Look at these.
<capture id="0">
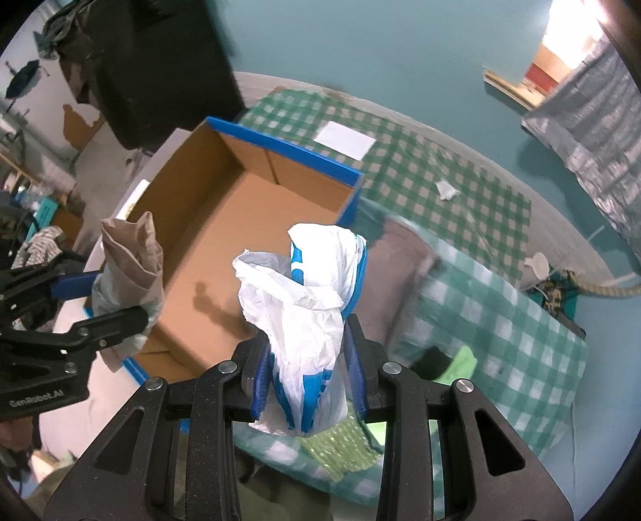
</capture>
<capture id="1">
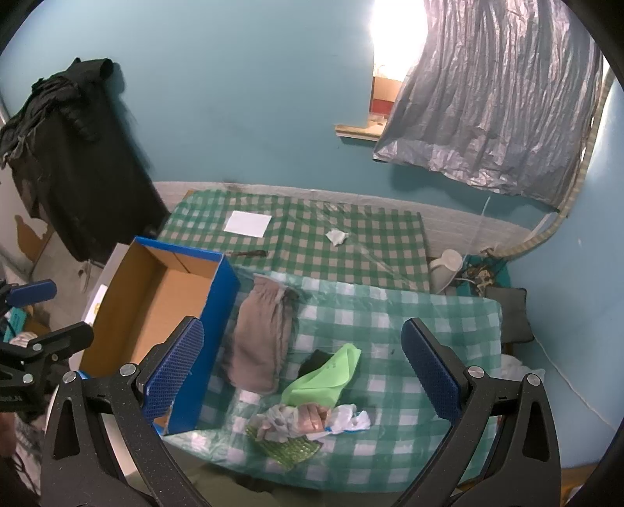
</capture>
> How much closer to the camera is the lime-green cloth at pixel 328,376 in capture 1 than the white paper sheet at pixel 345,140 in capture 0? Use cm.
46.0 centimetres
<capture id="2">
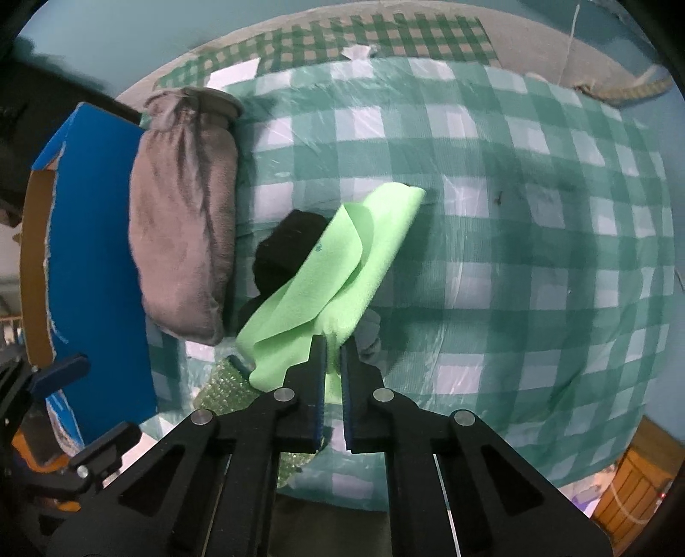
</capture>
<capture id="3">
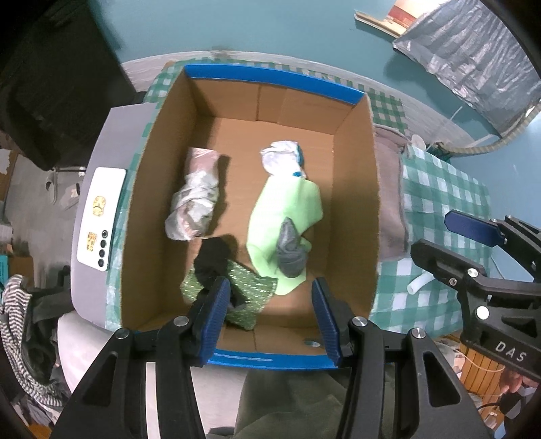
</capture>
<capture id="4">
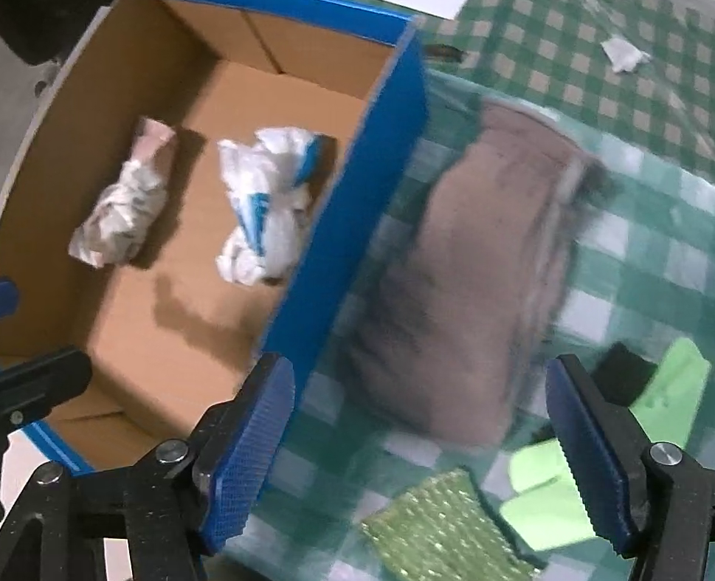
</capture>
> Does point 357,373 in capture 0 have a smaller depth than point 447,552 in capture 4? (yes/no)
Yes
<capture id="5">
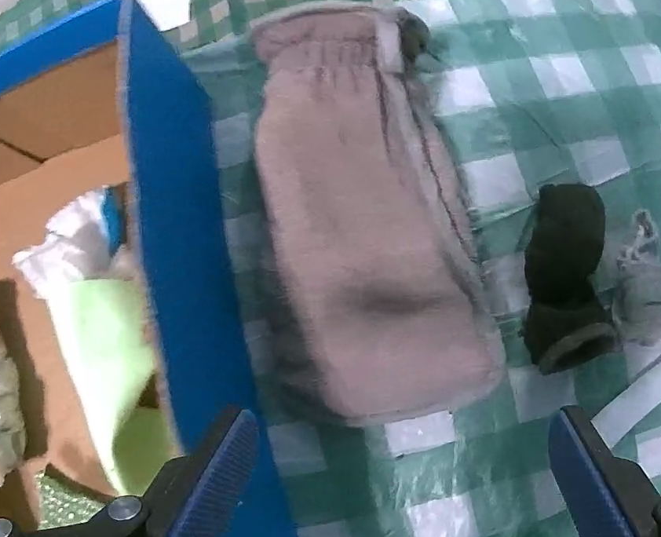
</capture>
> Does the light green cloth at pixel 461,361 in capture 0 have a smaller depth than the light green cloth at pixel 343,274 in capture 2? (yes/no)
No
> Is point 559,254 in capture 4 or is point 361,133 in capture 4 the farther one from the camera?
Point 559,254 in capture 4
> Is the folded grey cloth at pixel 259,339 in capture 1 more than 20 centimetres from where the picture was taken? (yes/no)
Yes
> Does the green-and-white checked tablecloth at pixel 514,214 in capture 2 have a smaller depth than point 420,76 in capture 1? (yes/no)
Yes
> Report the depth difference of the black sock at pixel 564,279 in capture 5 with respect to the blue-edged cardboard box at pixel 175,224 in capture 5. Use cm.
3.0 centimetres
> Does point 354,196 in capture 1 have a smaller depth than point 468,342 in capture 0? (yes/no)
No
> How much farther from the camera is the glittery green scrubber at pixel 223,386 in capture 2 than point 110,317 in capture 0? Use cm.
8.7 centimetres
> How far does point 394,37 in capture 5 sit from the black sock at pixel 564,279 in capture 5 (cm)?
13.7 centimetres
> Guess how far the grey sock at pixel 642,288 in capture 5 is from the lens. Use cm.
19.9 centimetres
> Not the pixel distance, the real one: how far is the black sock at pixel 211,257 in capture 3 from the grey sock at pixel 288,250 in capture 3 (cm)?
8.8 centimetres
